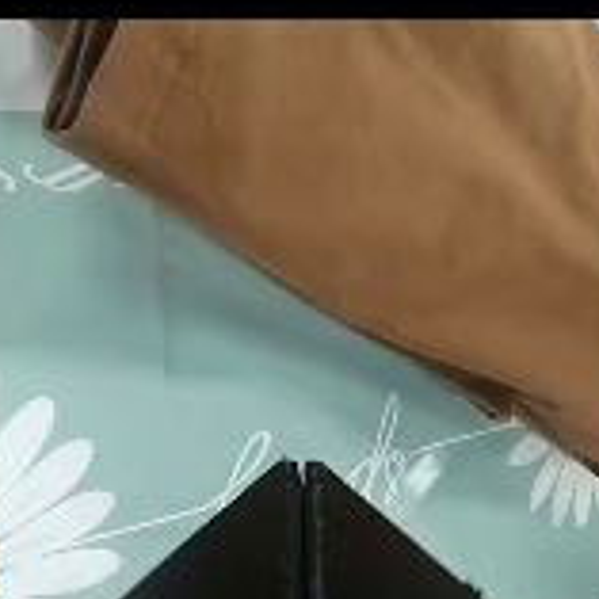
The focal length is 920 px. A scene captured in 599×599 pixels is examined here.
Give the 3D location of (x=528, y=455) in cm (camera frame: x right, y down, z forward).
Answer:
(10.6, 7.3, 42.1)

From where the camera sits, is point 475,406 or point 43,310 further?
point 475,406

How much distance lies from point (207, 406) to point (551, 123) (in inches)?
7.50

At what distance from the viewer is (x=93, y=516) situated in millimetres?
291

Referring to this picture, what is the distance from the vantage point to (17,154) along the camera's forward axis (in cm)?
27.2

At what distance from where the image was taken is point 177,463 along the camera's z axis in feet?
1.013

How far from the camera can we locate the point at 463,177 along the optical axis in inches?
14.15

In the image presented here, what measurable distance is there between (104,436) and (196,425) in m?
0.034

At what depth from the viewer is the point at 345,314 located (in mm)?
345

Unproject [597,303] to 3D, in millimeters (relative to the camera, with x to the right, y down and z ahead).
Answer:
(129, 2, 395)

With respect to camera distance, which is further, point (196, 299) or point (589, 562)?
point (589, 562)

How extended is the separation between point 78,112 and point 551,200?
0.207m

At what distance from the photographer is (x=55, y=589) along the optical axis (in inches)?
11.19

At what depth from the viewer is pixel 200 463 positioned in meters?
0.314

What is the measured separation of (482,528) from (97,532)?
0.615 feet

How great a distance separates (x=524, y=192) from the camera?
0.376 m

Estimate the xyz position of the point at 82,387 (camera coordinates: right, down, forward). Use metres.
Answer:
(-0.068, 0.027, 0.287)

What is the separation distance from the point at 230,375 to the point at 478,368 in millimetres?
111

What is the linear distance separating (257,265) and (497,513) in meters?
0.174

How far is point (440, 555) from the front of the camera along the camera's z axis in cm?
38.9
